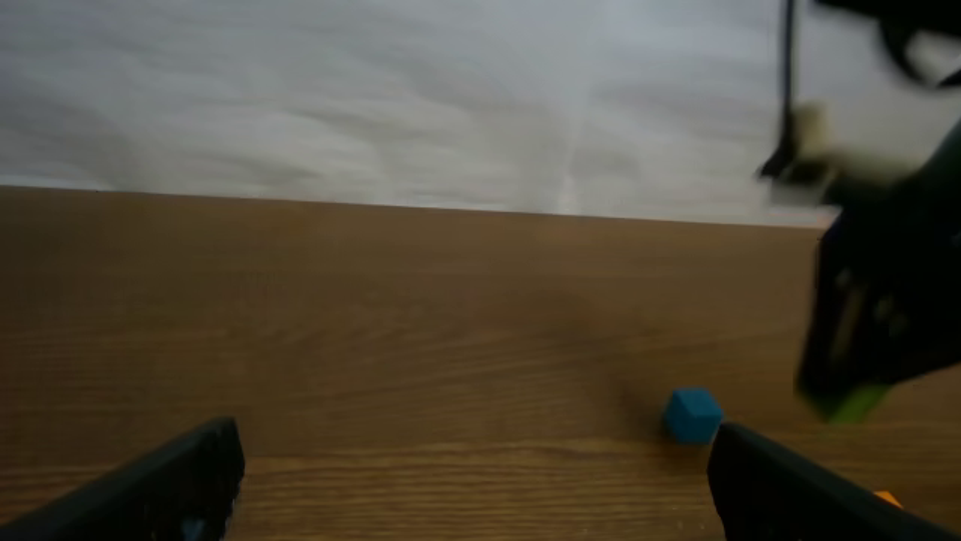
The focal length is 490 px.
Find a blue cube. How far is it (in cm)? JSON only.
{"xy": [692, 415], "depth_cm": 33.2}
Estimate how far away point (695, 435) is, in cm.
34.1
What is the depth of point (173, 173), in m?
0.57
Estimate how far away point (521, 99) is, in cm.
59.2
